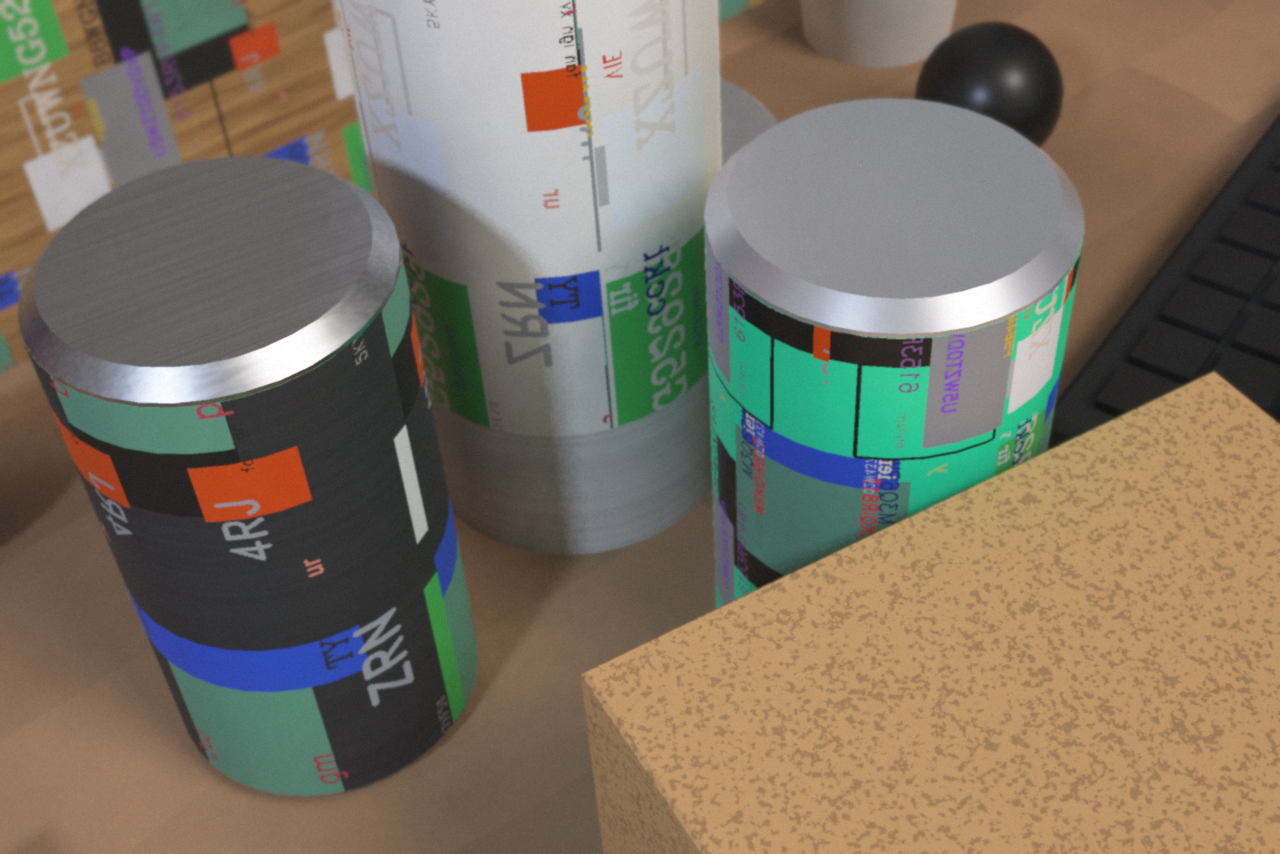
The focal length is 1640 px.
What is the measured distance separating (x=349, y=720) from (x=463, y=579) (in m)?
0.039

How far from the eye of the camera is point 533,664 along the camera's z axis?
369 millimetres

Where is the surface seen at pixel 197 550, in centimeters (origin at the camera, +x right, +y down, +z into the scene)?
(-7.8, 2.2, 28.7)

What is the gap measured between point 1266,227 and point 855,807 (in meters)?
0.266

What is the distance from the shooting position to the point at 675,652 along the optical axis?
0.851 ft

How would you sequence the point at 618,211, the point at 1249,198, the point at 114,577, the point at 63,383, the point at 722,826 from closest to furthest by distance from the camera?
the point at 722,826, the point at 63,383, the point at 618,211, the point at 114,577, the point at 1249,198

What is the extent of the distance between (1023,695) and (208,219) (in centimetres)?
16.1

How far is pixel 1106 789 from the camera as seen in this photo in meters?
0.238

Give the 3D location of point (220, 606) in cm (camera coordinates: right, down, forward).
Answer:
(-7.6, 3.3, 29.8)

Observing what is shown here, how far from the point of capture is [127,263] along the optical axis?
0.282 meters

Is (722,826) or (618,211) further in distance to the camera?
(618,211)

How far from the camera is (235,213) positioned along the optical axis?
29.1 centimetres

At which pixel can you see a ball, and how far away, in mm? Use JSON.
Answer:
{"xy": [997, 77], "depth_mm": 460}

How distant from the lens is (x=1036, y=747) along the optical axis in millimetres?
243

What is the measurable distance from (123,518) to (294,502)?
0.032 meters

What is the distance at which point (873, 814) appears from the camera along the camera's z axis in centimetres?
23.7

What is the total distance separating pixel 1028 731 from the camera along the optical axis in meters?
0.245

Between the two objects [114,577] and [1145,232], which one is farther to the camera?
[1145,232]
